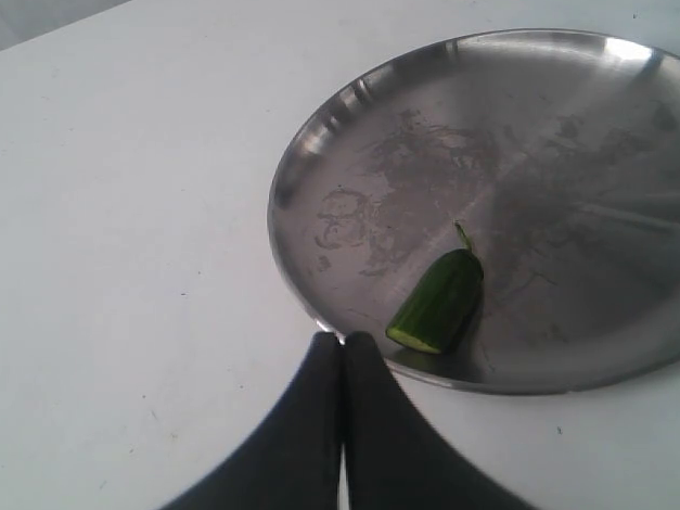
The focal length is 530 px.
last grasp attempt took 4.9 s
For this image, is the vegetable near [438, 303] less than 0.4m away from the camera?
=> Yep.
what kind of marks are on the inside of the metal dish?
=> dull, blotchy smudges
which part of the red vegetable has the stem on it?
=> it's green, not red; stem's at the far end
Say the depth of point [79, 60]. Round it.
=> 0.55m.
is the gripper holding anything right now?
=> no, nothing held
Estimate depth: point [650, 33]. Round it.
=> 0.33m.
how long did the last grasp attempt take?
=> The last grasp attempt took 4.9 s.
